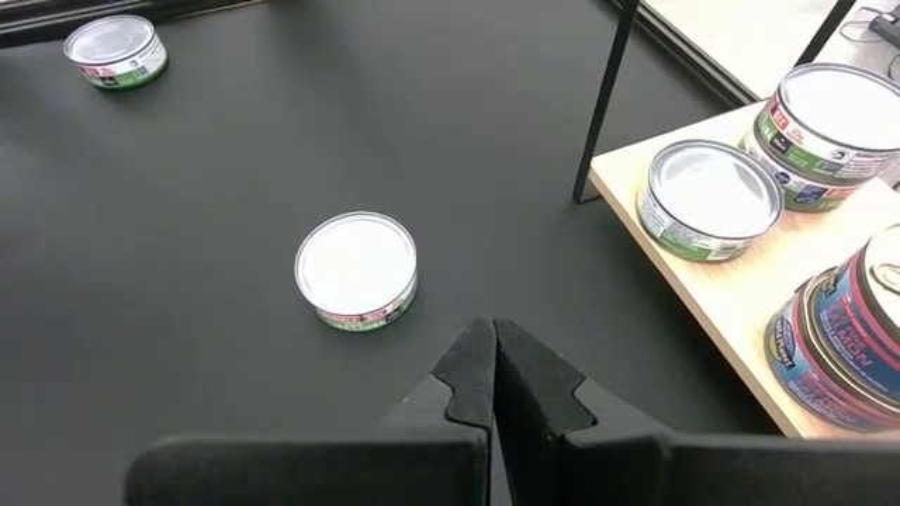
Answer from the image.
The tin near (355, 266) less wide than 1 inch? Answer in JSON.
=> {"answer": false}
